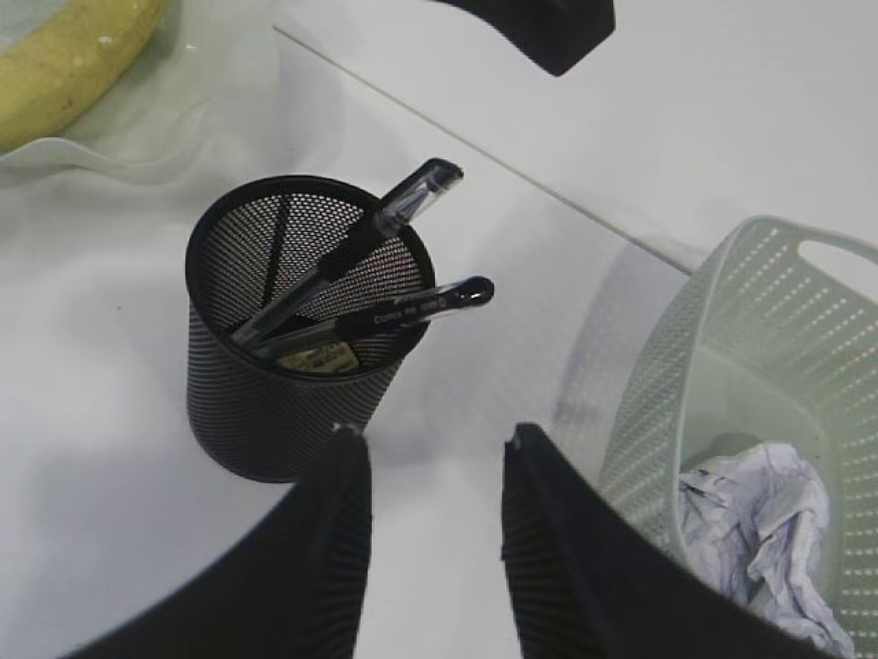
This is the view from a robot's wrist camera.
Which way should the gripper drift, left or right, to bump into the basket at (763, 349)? right
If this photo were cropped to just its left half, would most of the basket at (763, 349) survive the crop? no
